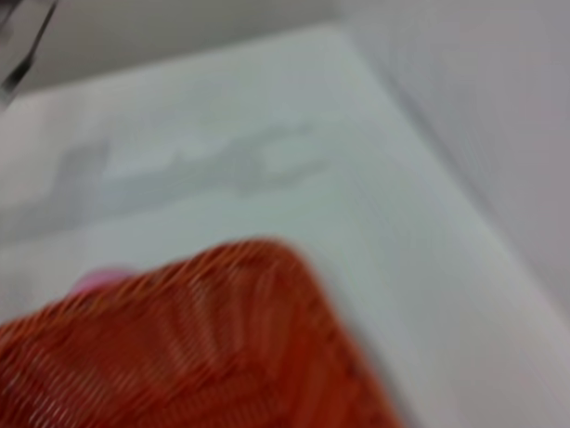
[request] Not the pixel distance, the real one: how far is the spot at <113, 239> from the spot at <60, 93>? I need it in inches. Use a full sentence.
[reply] Taking depth into account, the spot at <113, 239> and the spot at <60, 93> are 13 inches apart.
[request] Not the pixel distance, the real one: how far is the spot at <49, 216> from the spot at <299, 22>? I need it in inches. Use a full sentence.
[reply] Taking depth into account, the spot at <49, 216> and the spot at <299, 22> are 19 inches apart.
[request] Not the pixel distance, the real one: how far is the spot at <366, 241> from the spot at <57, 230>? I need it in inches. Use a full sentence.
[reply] Taking depth into account, the spot at <366, 241> and the spot at <57, 230> are 13 inches apart.
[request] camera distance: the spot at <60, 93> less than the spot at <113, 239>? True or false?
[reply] false
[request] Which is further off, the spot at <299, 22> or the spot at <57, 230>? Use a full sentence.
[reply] Given the spot at <299, 22> and the spot at <57, 230>, the farther one from the lens is the spot at <299, 22>.
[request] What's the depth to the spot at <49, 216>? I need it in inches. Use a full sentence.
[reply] From the viewpoint of this photo, the spot at <49, 216> is 24 inches away.
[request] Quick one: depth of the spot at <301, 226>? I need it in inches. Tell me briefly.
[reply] The spot at <301, 226> is at a depth of 22 inches.
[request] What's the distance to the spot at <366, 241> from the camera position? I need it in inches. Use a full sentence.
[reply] The estimated depth of the spot at <366, 241> from the camera is 21 inches.
